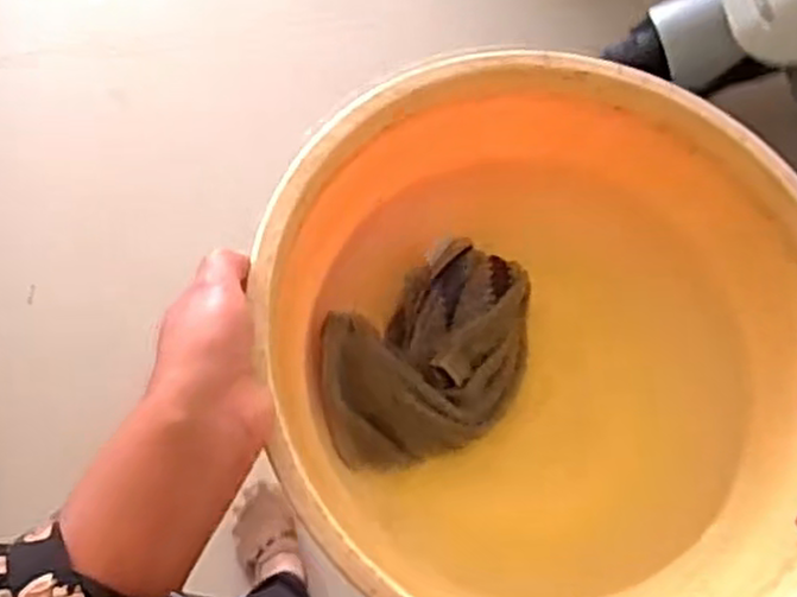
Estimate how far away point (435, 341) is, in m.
0.56
